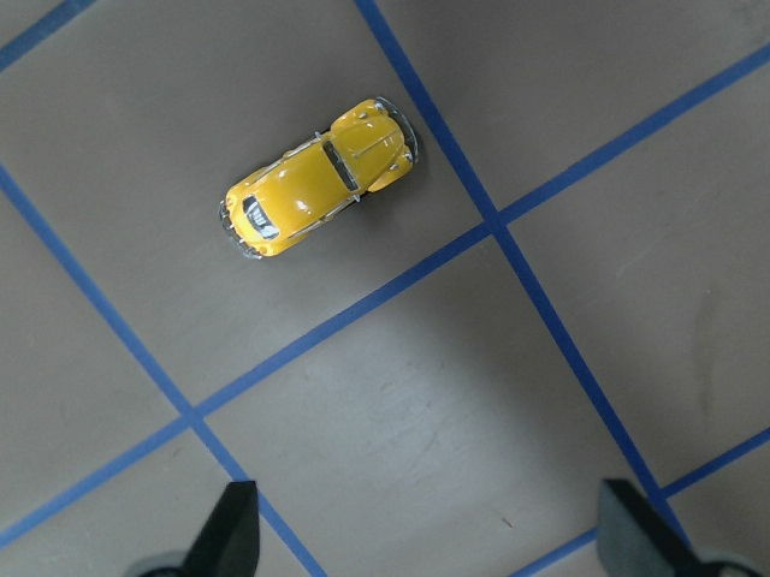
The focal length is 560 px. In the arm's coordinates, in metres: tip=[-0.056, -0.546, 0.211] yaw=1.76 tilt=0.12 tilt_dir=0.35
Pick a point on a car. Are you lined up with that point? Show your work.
Car: at (292, 195)
Going straight down, the gripper lands at: (400, 304)
Offset right in the picture ≈ -0.060 m
Offset up in the picture ≈ 0.075 m
Picture right, in the arm's axes = (cos(yaw), sin(yaw)) = (cos(1.76), sin(1.76)) = (-0.188, 0.982)
Picture up, in the arm's axes = (-sin(yaw), cos(yaw)) = (-0.982, -0.188)
Move = offset right * picture right + offset up * picture up = -0.060 * (-0.188, 0.982) + 0.075 * (-0.982, -0.188) = (-0.062, -0.073) m
Target = tip + move = (-0.056, -0.546) + (-0.062, -0.073) = (-0.118, -0.619) m
Length of the move = sqrt((-0.062)^2 + (-0.073)^2) = 0.096 m
Lined up (within 0.02 m)? 0.096 >= 0.02, so no
